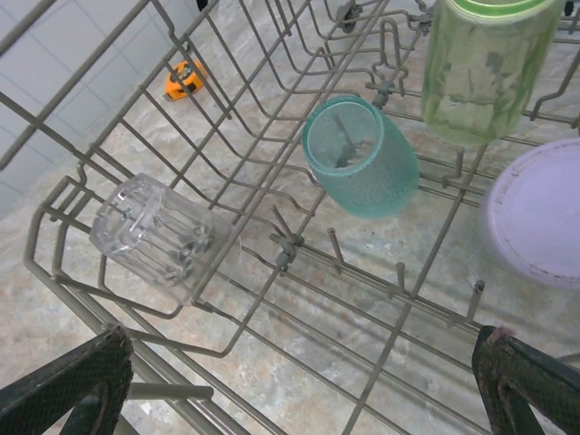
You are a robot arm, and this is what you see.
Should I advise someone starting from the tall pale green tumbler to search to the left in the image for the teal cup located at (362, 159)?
yes
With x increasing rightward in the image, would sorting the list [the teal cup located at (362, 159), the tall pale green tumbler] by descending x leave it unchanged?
no
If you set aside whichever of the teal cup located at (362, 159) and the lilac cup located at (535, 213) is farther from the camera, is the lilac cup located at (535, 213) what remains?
yes
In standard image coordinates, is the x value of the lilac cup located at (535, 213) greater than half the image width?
yes
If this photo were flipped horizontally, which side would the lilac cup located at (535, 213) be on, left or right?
left
